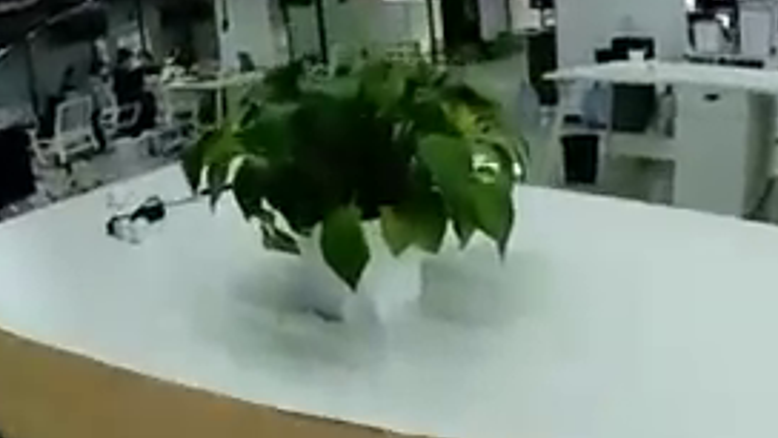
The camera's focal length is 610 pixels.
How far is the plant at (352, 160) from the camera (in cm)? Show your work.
Actual size: about 20.1 cm
Edge pixels: (350, 70), (357, 282)
Size in pixels = sqrt((357 - 350)^2 + (282 - 70)^2) = 212 px
Distance = focal length * actual size / size in pixels = 610 * 20.1 / 212 = 57.8 cm
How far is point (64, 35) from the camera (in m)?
5.202
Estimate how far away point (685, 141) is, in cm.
283.9
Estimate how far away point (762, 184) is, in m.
2.855
